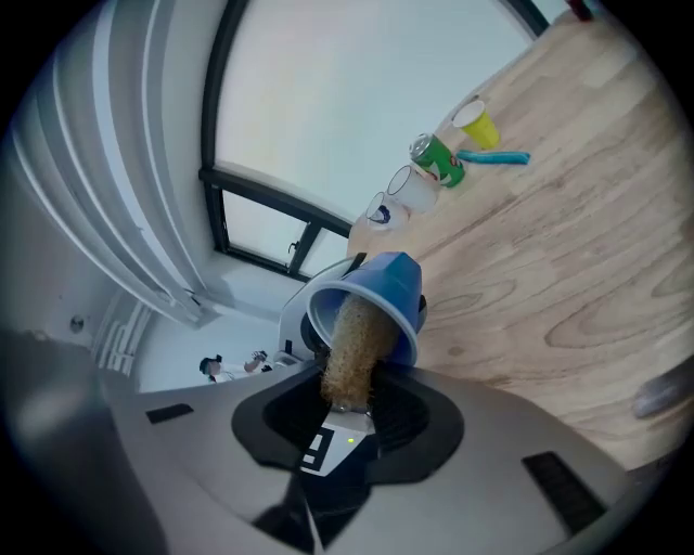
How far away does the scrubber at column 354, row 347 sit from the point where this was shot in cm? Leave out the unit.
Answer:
9.1
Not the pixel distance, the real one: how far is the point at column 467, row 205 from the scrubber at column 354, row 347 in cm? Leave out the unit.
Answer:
31.5
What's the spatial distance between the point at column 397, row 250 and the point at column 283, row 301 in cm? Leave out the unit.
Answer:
170.4
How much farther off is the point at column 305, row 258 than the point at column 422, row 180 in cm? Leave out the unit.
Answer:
126.9
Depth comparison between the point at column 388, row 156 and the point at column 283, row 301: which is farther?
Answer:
point at column 283, row 301
